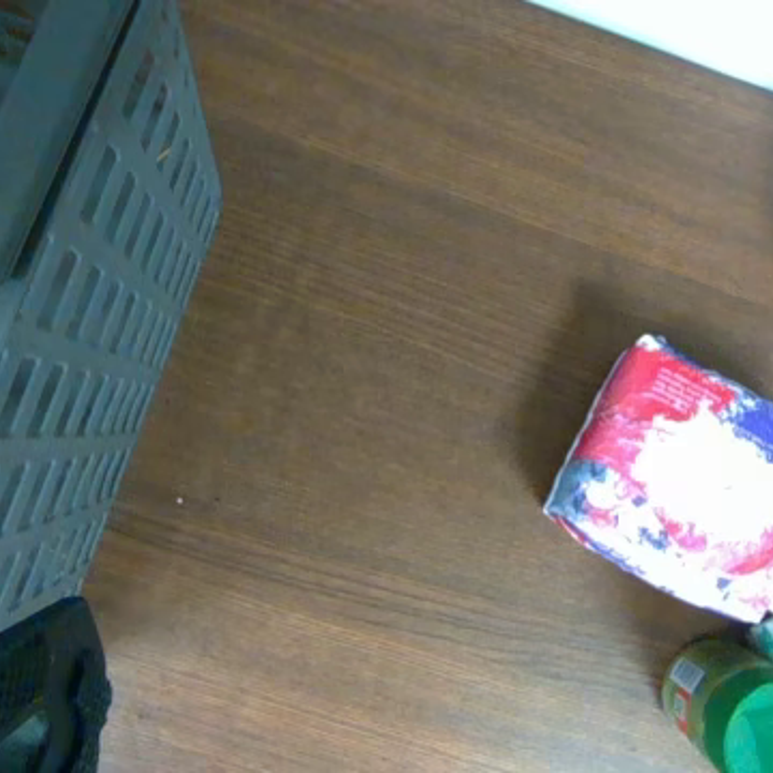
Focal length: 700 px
Prompt: The grey slatted basket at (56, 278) is on the left or the right of the end effector?
Response: left

Prompt: How far to go forward till I'm level with the grey slatted basket? Say it as you would aloud.
Response: fourteen centimetres

